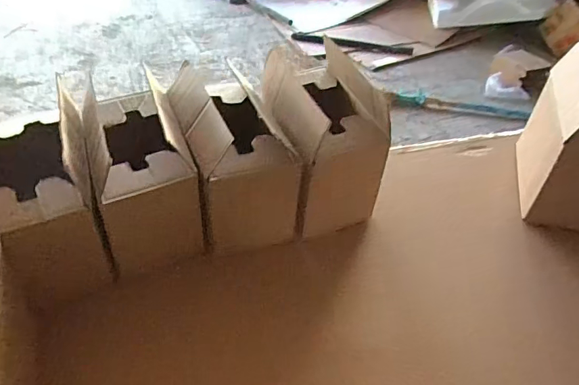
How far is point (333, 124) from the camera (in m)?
0.69
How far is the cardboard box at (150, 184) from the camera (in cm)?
71.2
